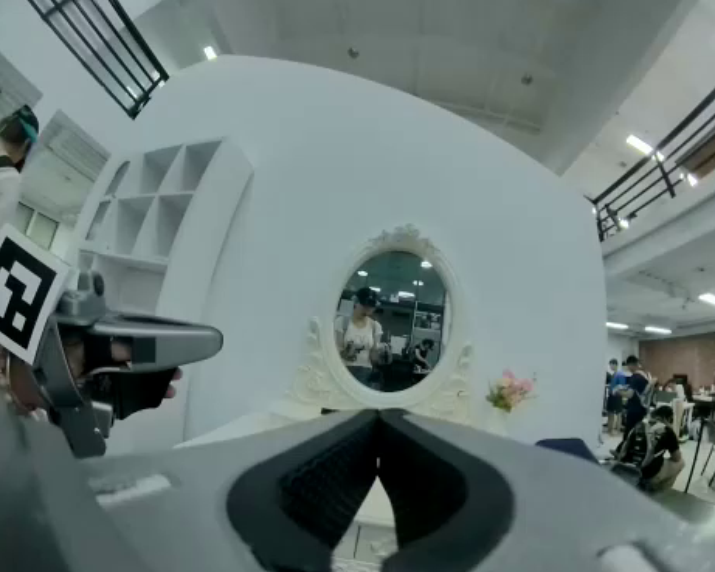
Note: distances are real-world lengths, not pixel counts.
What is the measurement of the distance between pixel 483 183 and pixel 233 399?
1478 millimetres

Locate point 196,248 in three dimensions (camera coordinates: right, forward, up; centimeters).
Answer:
(-68.7, 89.9, 15.9)

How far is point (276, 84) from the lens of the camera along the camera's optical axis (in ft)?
4.54

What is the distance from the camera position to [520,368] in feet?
2.48

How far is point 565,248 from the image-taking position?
873 millimetres

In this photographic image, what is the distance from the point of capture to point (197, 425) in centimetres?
81.6

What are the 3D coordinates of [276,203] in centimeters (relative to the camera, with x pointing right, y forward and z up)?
(-38.5, 106.0, 38.8)

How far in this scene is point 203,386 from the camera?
86.3 cm

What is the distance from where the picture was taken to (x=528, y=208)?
94.4 centimetres

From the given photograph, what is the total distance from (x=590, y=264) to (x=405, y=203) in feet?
3.23

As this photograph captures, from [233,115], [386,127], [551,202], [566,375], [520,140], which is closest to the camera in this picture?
[566,375]

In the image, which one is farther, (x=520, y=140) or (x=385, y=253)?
(x=520, y=140)

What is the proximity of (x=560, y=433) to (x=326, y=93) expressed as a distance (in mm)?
2249

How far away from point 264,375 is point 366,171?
39.76 inches

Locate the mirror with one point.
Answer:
[394,323]

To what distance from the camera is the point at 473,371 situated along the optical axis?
2.538 feet

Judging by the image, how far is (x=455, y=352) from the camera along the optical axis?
79.0 cm

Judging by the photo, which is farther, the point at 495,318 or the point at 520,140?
the point at 520,140
